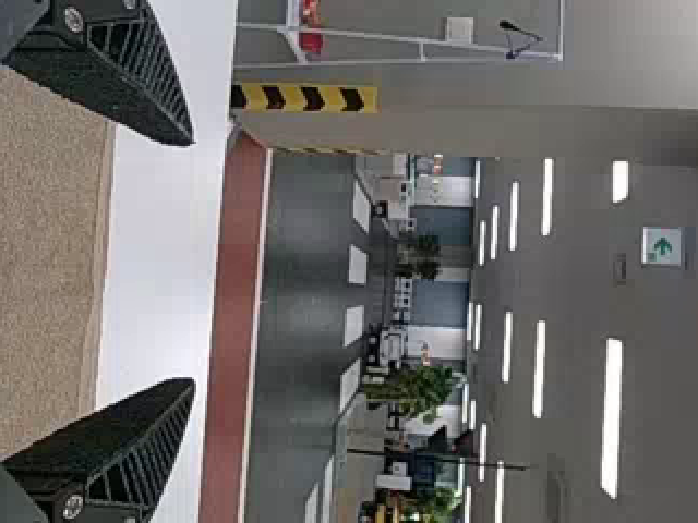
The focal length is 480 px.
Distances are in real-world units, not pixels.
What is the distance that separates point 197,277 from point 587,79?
2.066 metres

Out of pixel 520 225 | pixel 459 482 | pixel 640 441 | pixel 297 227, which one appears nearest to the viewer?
pixel 640 441

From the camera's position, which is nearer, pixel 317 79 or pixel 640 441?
pixel 317 79

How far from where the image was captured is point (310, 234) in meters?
4.493

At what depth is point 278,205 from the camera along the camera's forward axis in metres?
3.537

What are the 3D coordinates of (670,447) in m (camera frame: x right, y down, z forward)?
(2.011, 1.167, 2.814)

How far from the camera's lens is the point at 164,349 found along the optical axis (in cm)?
51.1

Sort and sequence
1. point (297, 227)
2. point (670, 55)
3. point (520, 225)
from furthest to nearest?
point (520, 225) → point (297, 227) → point (670, 55)

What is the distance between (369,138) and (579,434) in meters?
3.698

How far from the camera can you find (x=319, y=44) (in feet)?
6.895

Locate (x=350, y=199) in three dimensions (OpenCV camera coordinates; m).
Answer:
(0.024, -0.857, 6.533)

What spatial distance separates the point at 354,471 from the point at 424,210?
6.274 meters

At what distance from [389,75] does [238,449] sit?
2384 millimetres

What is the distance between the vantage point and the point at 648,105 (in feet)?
6.418

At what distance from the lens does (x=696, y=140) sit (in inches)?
88.01

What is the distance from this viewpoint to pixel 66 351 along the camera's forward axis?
36.0cm

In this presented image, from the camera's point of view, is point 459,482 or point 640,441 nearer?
point 640,441

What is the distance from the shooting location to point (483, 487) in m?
9.252

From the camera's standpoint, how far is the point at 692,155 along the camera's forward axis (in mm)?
2436

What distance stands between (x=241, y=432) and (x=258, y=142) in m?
1.830

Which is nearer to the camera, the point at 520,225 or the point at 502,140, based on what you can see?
the point at 502,140

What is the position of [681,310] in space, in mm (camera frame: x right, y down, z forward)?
(2076, 306, 2807)

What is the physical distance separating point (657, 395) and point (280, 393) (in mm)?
2748
